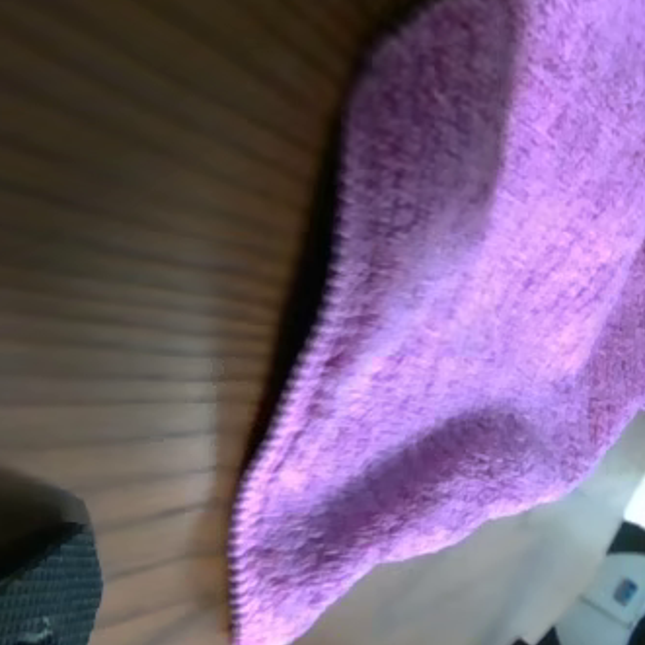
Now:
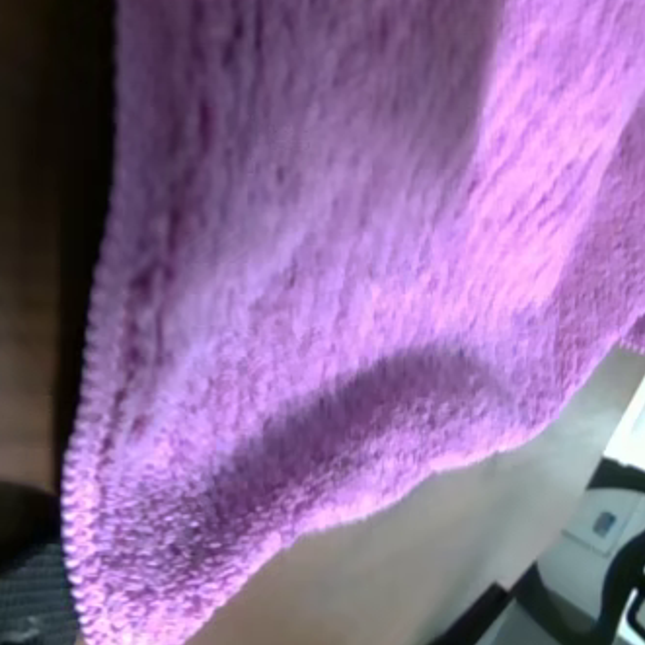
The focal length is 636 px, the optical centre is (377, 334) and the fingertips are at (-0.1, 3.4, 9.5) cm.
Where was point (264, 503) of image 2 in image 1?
[366, 525]
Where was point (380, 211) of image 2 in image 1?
[463, 306]
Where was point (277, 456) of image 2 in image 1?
[373, 492]
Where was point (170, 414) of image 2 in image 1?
[313, 453]
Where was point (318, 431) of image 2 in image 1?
[403, 474]
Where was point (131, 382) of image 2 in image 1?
[307, 427]
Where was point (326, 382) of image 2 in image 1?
[411, 436]
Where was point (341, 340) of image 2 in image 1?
[427, 403]
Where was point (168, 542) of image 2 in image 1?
[298, 546]
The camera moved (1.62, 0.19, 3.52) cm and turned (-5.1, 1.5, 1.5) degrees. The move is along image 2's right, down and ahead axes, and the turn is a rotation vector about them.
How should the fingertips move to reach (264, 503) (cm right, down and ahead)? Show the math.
Match in image 1: (366, 525)
Lens distortion: small
Without the rotation = (366, 525) rotated by (5.1, -1.5, -1.5) degrees = (354, 465)
Shift in x = 354 − 264 = 90 px
Pixels from centre = 354 − 377 = -23 px
Depth = (focal length × move right − pixels from centre × move ahead) ÷ shift = (636 × 1.62 − (-23) × 3.52) ÷ 90 = (1030.32 − (-80.96)) ÷ 90 = 1111.28 ÷ 90 = 12.3 cm
Right of the camera = (x − centre x) × depth ÷ focal length = (264 − 377) × 12.3 ÷ 636 = -2.2 cm
Down from the camera = (y − centre y) × depth ÷ focal length = (503 − 334) × 12.3 ÷ 636 = 3.3 cm
From the fingertips = (right, down, depth) − fingertips = (-2.2, 3.3, 12.3) − (-0.1, 3.4, 9.5) = (-2.1, -0.1, 2.8) cm
Between the fingers? no
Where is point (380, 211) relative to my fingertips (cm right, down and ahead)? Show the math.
Match in image 1: (463, 306)
Lens distortion: small
Without the rotation = (463, 306) rotated by (5.1, -1.5, -1.5) degrees = (445, 247)
Shift in x = 445 − 380 = 65 px
Pixels from centre = 445 − 377 = 68 px
Depth = (focal length × move right − pixels from centre × move ahead) ÷ shift = (636 × 1.62 − 68 × 3.52) ÷ 65 = (1030.32 − 239.36) ÷ 65 = 790.96 ÷ 65 = 12.2 cm
Right of the camera = (x − centre x) × depth ÷ focal length = (380 − 377) × 12.2 ÷ 636 = 0.1 cm
Down from the camera = (y − centre y) × depth ÷ focal length = (211 − 334) × 12.2 ÷ 636 = -2.4 cm
From the fingertips = (right, down, depth) − fingertips = (0.1, -2.4, 12.2) − (-0.1, 3.4, 9.5) = (0.2, -5.8, 2.7) cm
Between the fingers? no
